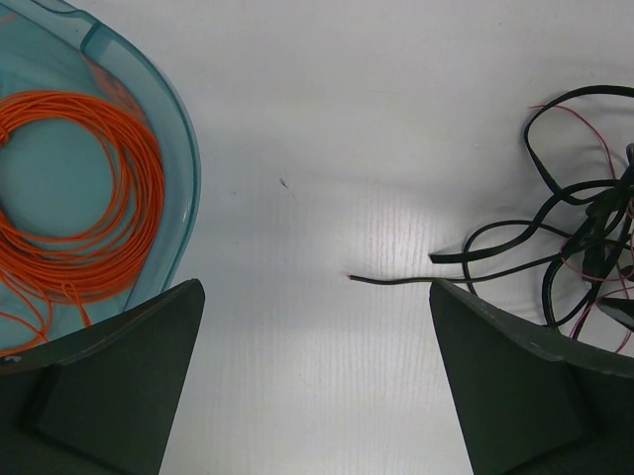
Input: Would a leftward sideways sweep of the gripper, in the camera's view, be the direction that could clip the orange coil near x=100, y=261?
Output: yes
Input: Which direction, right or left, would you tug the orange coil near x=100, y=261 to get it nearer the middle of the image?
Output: right
